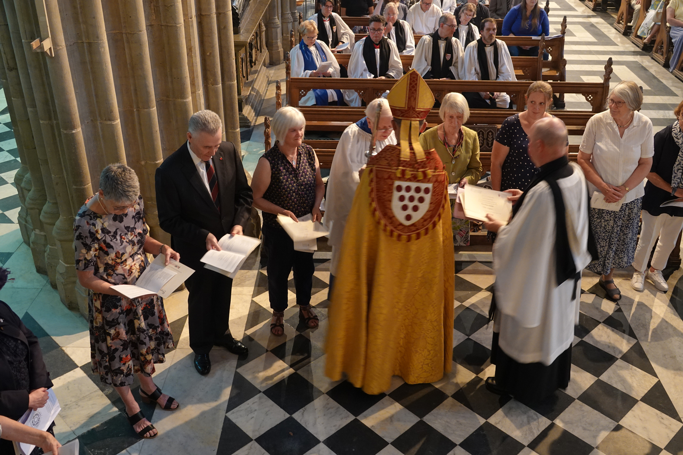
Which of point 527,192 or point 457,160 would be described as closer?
point 527,192

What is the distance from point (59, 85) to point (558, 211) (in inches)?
121

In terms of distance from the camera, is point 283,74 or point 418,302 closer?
point 418,302

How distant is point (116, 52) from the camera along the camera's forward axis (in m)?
4.09

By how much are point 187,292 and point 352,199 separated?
183 cm

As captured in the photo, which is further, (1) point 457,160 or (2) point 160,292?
(1) point 457,160

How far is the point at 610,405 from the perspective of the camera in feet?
12.1

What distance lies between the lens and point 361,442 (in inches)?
134

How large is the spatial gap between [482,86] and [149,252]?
158 inches

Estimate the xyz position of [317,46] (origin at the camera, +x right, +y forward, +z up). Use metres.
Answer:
(-0.31, 7.58, 2.35)

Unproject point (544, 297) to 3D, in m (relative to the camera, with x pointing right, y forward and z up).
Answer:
(1.14, 3.29, -0.39)

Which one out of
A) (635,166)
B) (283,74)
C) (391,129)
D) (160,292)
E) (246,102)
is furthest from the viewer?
(283,74)

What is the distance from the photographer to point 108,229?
2.97 meters

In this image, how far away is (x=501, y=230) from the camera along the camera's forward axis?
3.31 metres

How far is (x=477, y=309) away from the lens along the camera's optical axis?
4.61 m

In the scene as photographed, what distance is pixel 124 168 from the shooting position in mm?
2830

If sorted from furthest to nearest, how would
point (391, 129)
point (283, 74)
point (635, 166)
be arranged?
point (283, 74) → point (635, 166) → point (391, 129)

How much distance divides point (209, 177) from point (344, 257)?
96 centimetres

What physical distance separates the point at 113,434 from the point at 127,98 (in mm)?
2308

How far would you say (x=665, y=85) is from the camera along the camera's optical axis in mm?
10008

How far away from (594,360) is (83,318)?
374 cm

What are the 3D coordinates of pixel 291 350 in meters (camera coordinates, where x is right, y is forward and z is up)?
(-0.36, 4.14, -0.87)

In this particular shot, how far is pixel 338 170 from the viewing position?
12.6ft
